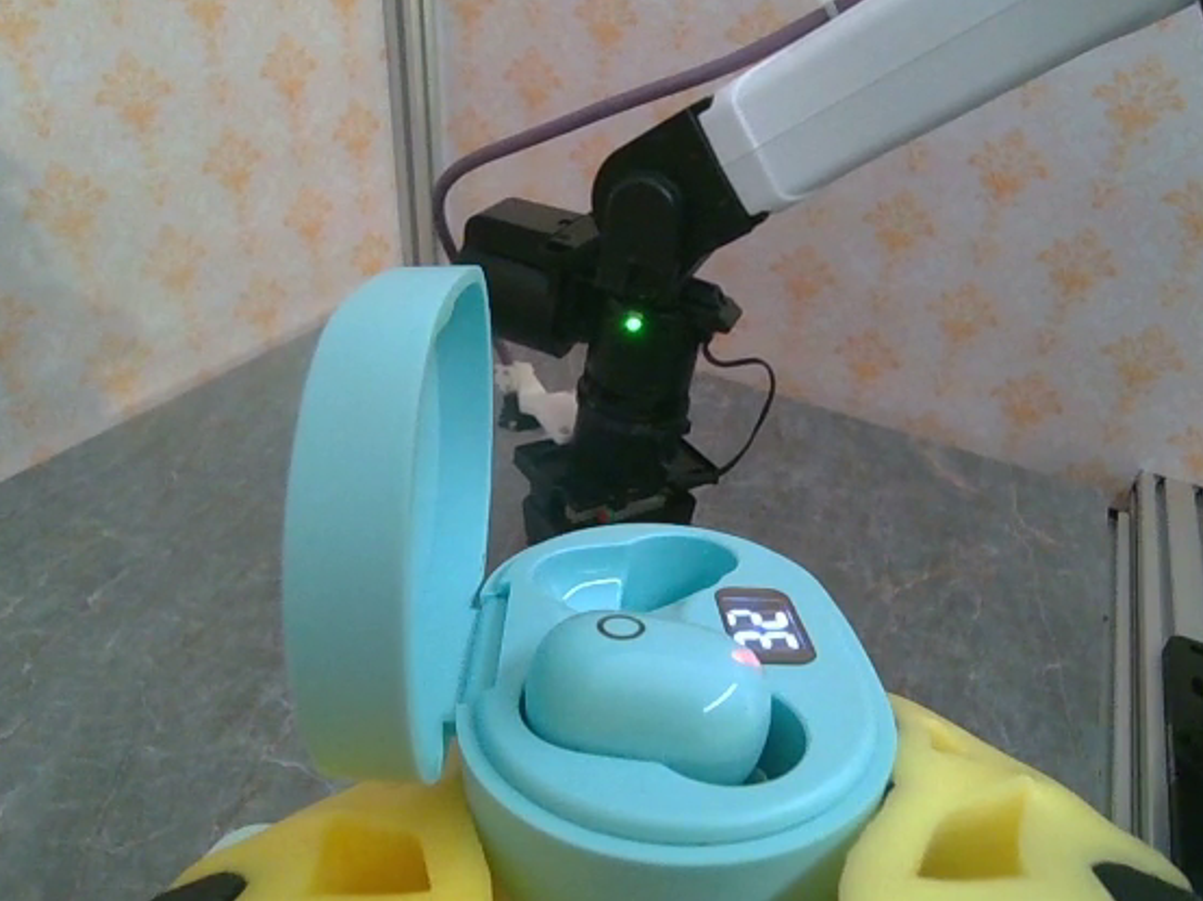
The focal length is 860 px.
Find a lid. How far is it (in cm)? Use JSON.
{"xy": [389, 491], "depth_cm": 5.8}
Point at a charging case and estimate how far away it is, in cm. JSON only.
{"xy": [650, 867], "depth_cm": 5.9}
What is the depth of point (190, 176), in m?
0.66
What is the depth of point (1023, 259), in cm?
67.7
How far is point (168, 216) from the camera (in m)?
0.66
